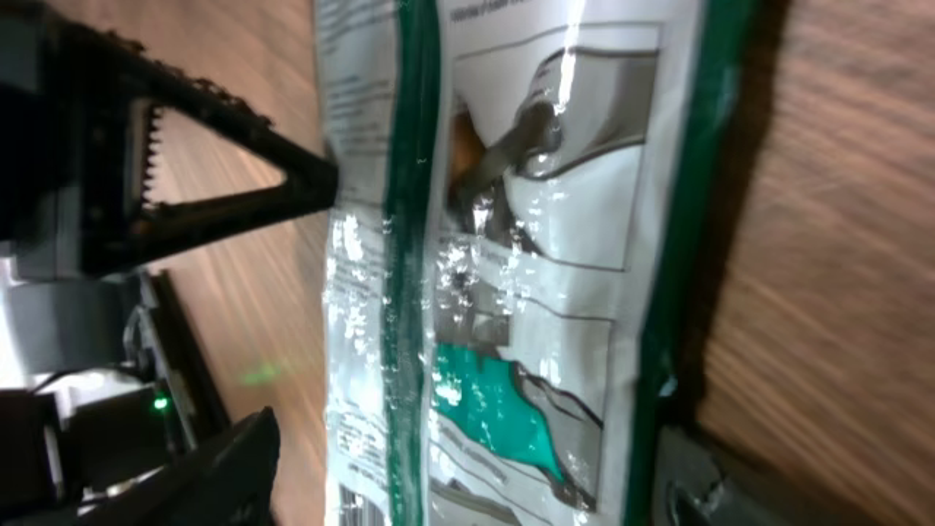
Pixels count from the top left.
Please say distance from gripper finger tip until the package seen at (528, 114). Measure in cm. No need to be exact. Answer in JSON.
Answer: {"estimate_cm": 7}
